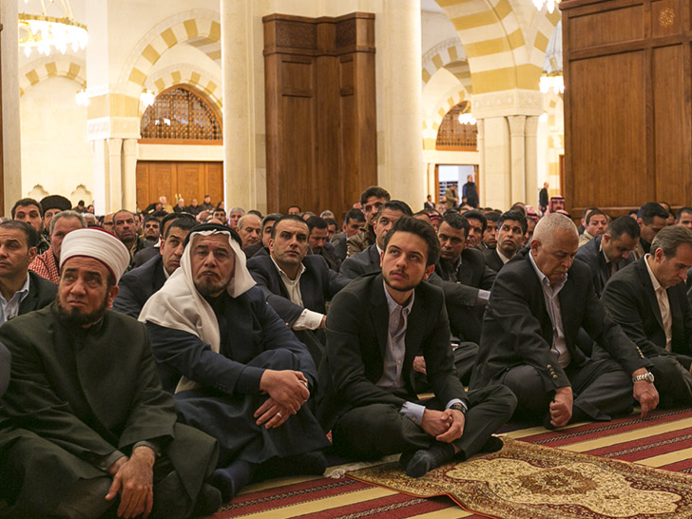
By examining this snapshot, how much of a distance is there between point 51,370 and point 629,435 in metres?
2.09

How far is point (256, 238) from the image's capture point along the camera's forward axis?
5968mm

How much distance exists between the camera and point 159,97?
61.0 feet

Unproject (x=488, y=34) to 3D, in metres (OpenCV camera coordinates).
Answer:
(1.94, -3.06, 12.94)

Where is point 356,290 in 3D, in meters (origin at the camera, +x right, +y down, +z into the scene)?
(0.04, 0.10, 3.22)

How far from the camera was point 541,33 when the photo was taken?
1291 centimetres

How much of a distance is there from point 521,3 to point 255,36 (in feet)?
15.4

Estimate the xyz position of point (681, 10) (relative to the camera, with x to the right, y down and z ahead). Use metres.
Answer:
(2.49, -1.85, 6.98)

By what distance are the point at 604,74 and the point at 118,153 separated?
9.92 m

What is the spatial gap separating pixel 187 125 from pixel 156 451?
16.8m

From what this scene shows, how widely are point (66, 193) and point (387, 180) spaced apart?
1295cm

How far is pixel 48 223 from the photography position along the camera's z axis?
6555 millimetres

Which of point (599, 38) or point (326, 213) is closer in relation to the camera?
point (599, 38)

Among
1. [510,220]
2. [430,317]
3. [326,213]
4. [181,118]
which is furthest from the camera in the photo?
[181,118]

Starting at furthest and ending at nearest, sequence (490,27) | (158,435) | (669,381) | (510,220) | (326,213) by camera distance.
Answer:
(490,27), (326,213), (510,220), (669,381), (158,435)

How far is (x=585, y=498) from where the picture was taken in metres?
2.78

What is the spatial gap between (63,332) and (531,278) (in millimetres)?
1824

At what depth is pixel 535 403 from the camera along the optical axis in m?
3.73

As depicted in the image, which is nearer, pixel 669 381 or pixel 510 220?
pixel 669 381

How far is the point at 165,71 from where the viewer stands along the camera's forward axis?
1792 cm

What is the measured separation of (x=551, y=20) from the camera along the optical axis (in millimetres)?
13524

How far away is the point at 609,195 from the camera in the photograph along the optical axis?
25.1 ft

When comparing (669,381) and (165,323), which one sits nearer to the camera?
(165,323)
